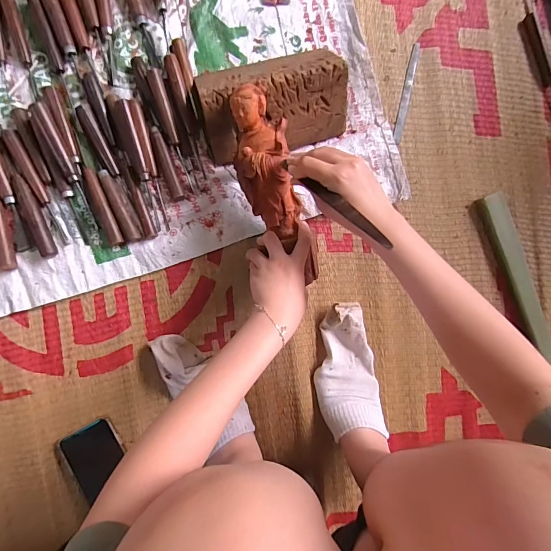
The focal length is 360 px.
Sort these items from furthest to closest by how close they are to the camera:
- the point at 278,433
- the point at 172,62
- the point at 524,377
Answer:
the point at 278,433 → the point at 172,62 → the point at 524,377

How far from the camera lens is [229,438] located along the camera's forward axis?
489 mm

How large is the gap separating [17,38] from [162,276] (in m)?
0.382

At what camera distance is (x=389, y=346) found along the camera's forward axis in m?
0.585

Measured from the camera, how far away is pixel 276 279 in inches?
17.10

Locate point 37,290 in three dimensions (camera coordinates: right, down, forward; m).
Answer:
(-0.339, 0.021, 0.512)

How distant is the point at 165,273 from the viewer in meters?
0.540

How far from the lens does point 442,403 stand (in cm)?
60.2

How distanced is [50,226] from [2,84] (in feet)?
0.675

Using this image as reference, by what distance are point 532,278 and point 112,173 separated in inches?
27.26

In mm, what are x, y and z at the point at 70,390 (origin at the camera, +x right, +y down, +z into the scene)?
(-299, 168, 525)

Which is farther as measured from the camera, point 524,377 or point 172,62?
point 172,62

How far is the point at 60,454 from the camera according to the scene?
0.522 m

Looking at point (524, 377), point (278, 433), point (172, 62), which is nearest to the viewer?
point (524, 377)

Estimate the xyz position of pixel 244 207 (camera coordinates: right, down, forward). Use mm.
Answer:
(-47, -104, 548)

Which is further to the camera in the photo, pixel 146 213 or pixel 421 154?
pixel 421 154

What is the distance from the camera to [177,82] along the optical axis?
508 millimetres

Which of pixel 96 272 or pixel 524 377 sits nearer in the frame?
pixel 524 377

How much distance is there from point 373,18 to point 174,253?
0.481 meters

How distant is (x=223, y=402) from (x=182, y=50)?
0.486 meters

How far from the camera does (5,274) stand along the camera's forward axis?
50.8 cm

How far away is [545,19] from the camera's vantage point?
0.589m

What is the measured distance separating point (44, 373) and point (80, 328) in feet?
0.262
